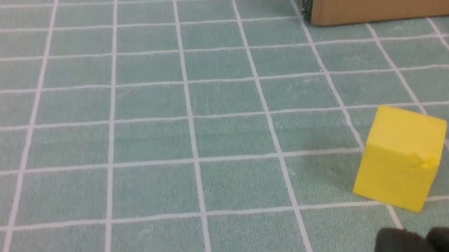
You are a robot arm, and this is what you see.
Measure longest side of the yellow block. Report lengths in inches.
1.9
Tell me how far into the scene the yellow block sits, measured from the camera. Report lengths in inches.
10.8
